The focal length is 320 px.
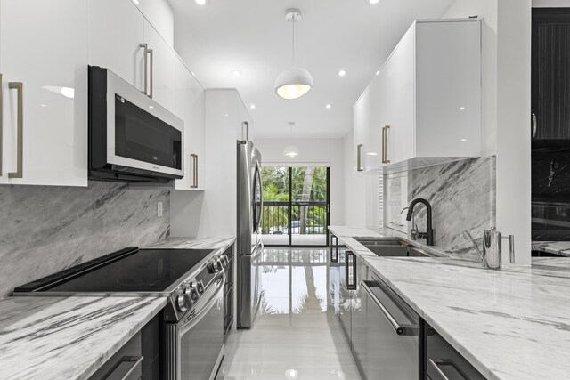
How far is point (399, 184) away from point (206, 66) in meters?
2.43

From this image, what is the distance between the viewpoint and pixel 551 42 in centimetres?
169

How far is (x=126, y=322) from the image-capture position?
3.15 ft

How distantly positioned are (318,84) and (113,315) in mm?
3609

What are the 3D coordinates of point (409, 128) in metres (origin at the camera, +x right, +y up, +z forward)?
(0.72, 0.36, 1.86)

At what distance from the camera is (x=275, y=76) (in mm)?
3781

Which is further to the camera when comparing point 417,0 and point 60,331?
point 417,0

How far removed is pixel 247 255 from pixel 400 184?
1.70 m

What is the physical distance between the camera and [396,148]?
2.08 meters

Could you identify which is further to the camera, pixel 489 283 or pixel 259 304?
pixel 259 304

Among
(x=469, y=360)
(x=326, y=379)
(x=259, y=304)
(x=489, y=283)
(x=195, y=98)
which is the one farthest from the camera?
(x=259, y=304)

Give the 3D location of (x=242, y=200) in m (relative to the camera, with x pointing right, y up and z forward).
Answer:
(-0.38, -0.10, 2.88)

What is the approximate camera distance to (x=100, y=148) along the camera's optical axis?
124 cm

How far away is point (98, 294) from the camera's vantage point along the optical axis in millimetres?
1190

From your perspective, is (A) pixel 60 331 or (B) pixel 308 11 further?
(B) pixel 308 11

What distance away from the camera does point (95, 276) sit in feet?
4.85

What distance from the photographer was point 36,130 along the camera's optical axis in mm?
943

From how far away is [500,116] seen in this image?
1.64 metres

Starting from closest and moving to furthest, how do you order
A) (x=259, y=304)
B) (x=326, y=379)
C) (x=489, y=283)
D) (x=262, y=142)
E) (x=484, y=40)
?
(x=489, y=283) → (x=484, y=40) → (x=326, y=379) → (x=259, y=304) → (x=262, y=142)

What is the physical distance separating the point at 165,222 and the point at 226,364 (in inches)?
49.1

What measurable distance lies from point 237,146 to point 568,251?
242 centimetres

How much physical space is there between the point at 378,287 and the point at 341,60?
2521 mm

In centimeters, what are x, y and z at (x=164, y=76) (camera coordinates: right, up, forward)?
(-74, 70, 198)
